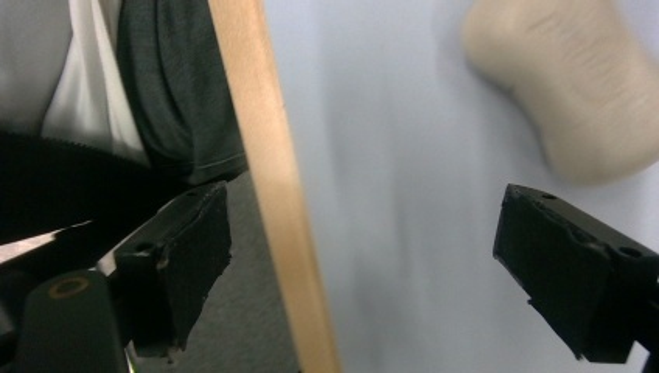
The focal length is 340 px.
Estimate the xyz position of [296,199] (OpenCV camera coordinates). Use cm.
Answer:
(-1.9, 0.8, 19.8)

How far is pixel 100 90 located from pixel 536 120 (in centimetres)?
28.4

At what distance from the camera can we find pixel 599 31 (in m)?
0.12

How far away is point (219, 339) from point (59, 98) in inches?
37.95

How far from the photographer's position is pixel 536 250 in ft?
0.26

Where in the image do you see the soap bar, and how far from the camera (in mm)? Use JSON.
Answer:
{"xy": [574, 86], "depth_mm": 119}

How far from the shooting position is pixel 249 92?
0.19 meters

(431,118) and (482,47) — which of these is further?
(431,118)

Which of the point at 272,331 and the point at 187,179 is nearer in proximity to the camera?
the point at 187,179

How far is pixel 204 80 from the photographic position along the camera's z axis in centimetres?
24.7

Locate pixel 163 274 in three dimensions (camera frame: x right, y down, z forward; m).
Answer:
(-0.027, 0.014, 0.054)

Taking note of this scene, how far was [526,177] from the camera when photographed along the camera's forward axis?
0.522 feet

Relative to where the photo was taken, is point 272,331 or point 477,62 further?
point 272,331

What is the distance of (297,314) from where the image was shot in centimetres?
22.1

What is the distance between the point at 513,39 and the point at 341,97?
0.07 m

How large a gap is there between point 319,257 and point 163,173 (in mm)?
215

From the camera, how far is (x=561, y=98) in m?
0.12

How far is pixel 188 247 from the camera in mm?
64
